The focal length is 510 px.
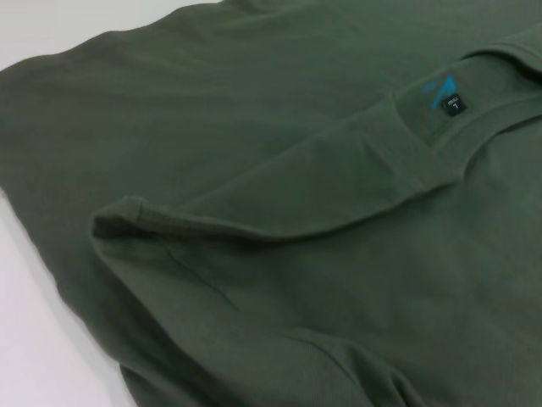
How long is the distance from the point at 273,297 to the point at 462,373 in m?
0.09

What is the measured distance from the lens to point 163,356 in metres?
0.23

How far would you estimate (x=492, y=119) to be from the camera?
360 mm

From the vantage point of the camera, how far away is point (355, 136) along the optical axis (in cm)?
33.2

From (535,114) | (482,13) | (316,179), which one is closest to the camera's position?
(316,179)

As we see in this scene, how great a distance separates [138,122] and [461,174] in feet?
0.70

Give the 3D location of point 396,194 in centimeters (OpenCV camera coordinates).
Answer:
(7.7, -0.7, 30.1)

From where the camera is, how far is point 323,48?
0.43 metres

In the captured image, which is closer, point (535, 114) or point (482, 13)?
point (535, 114)

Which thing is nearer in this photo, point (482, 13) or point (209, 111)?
point (209, 111)

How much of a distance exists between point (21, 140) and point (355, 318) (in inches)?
9.64

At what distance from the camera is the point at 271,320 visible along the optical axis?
24.6 cm

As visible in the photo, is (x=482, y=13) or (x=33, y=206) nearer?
(x=33, y=206)

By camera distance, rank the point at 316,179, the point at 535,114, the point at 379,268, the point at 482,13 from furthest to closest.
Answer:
1. the point at 482,13
2. the point at 535,114
3. the point at 316,179
4. the point at 379,268

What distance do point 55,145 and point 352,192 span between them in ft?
0.64

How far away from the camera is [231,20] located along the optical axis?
46.2cm

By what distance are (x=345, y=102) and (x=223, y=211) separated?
0.465ft

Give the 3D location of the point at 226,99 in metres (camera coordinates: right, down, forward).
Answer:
(-0.028, -0.078, 0.377)

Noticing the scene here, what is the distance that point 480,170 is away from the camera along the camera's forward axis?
32.3cm

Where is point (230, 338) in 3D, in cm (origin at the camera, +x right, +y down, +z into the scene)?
(-1.6, 6.0, 23.3)

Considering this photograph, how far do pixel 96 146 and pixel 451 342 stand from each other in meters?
0.24

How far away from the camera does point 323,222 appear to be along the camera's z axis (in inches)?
11.36

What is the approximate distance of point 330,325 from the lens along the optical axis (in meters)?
0.24
